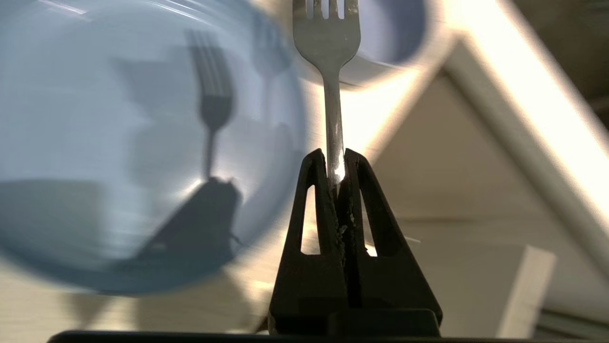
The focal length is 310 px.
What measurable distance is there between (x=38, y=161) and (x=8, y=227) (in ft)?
0.13

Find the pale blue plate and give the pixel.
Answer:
(119, 142)

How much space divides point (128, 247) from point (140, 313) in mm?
42

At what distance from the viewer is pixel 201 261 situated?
0.20 meters

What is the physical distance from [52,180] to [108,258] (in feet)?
0.18

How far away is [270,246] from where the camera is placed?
0.21 m

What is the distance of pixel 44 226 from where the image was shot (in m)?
0.17

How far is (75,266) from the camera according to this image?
17.4cm

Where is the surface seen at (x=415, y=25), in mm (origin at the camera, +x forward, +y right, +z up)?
(297, 108, 146)

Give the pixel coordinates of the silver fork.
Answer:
[328, 47]

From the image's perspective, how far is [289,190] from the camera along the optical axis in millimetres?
209

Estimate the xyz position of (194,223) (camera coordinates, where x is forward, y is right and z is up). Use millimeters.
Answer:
(199, -71, -31)

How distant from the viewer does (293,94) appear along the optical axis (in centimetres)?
22.5

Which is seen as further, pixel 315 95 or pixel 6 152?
pixel 315 95

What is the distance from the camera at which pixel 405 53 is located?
0.974 feet

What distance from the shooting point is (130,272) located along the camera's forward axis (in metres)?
0.18

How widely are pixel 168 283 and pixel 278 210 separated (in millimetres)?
79
